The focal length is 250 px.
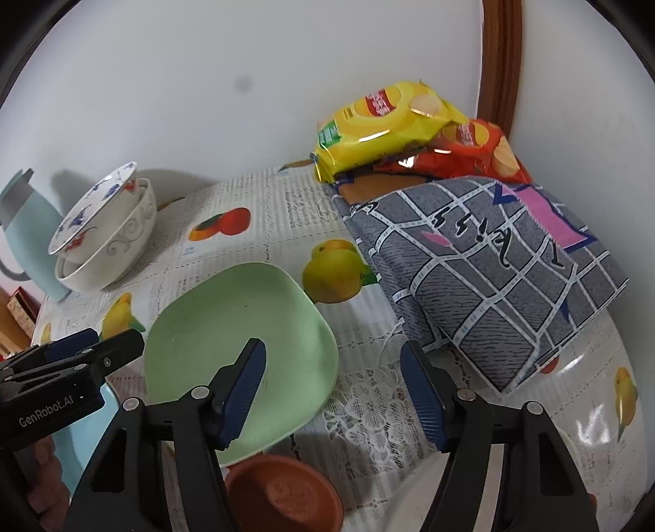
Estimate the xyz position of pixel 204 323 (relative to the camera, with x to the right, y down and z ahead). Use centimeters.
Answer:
(-11.0, 3.8, 19.5)

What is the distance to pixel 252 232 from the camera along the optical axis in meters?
0.27

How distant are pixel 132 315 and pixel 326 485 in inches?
9.62

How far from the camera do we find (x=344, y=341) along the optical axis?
0.18 meters

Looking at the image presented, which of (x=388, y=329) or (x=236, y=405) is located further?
(x=388, y=329)

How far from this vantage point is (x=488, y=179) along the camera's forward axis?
212 mm

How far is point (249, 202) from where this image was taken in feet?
0.99

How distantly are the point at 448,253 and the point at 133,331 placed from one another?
0.720 ft

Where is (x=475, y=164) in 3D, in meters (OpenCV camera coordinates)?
(0.168, -0.135, 0.240)

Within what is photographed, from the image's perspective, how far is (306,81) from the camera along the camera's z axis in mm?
281

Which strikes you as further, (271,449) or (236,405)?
(271,449)

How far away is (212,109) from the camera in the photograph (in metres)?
0.27

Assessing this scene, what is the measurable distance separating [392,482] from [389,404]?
55 millimetres

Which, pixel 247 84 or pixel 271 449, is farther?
pixel 247 84

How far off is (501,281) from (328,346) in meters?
0.14

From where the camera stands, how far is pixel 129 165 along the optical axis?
251mm

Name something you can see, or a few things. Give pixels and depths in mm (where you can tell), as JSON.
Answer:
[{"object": "folded grey checked cloth", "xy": [491, 266], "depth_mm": 171}, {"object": "green square plate", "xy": [242, 344]}, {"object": "small brown bowl", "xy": [287, 495]}]

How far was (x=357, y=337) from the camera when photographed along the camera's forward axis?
18.3 cm
